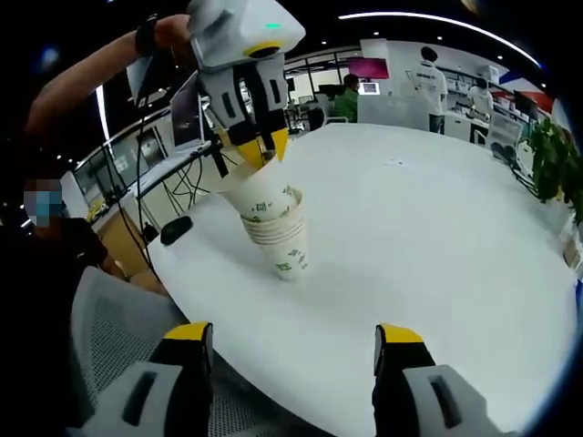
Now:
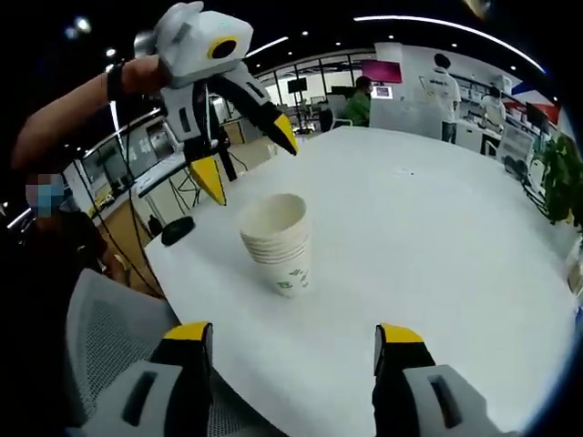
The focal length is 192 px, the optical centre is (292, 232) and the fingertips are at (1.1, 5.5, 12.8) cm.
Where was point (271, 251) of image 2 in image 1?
[269, 231]
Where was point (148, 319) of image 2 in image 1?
[151, 314]
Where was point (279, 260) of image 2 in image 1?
[277, 240]
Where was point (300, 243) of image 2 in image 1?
[296, 223]
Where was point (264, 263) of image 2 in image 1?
[263, 244]
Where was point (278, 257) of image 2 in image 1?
[276, 237]
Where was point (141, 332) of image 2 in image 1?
[146, 327]
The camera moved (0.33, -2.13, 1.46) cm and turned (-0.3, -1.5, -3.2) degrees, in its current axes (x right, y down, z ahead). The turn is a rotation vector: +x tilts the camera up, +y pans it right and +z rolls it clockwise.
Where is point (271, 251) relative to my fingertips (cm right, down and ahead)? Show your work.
Same point in image 1: (269, 231)
Lens distortion: small
With the camera's turn undone = (269, 231) rotated by (0.3, 1.5, 3.2) degrees = (274, 229)
Parallax in y = 229 - 251 = -22 px
Pixels from centre = 229 - 232 = -3 px
Depth = (focal length * move down - pixels from centre * move ahead) / parallax = (192 * (-2.13) - (-3) * 1.46) / (-22) = (-408.96 - (-4.38)) / (-22) = -404.58 / (-22) = 18.4 cm
Right of the camera = (x - centre x) * depth / focal length = (271 - 292) * 18.4 / 192 = -2.0 cm
Down from the camera = (y - centre y) * depth / focal length = (251 - 232) * 18.4 / 192 = 1.8 cm
From the fingertips = (right, down, depth) - fingertips = (-2.0, 1.8, 18.4) - (1.1, 5.5, 12.8) = (-3.1, -3.7, 5.6) cm
Between the fingers? no
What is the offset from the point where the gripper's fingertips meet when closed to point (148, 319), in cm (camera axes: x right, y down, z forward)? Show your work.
Same point in image 1: (151, 314)
Lens distortion: too large to triangulate
Estimated depth: about 21.7 cm
Right of the camera: about -22.8 cm
Down from the camera: about 13.8 cm
From the fingertips = (right, down, depth) - fingertips = (-22.8, 13.8, 21.7) - (1.1, 5.5, 12.8) = (-23.9, 8.3, 8.9) cm
Between the fingers? no
